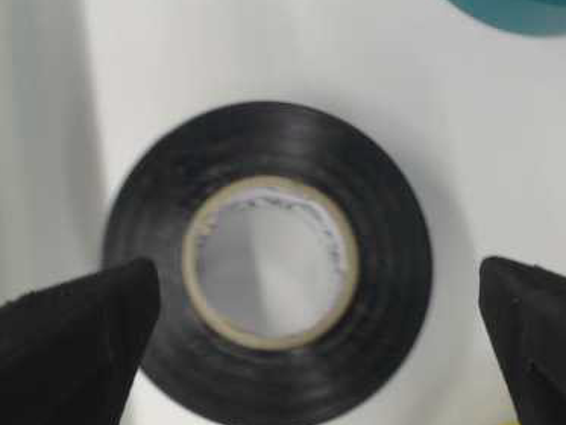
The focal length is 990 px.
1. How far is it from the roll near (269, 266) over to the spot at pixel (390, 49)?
about 6.2 cm
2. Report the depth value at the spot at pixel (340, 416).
about 20.7 cm
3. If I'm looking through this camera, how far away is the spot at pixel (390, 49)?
about 24.5 cm
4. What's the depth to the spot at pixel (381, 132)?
about 24.0 cm
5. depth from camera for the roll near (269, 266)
about 23.1 cm
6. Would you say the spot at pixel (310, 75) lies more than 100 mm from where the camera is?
yes
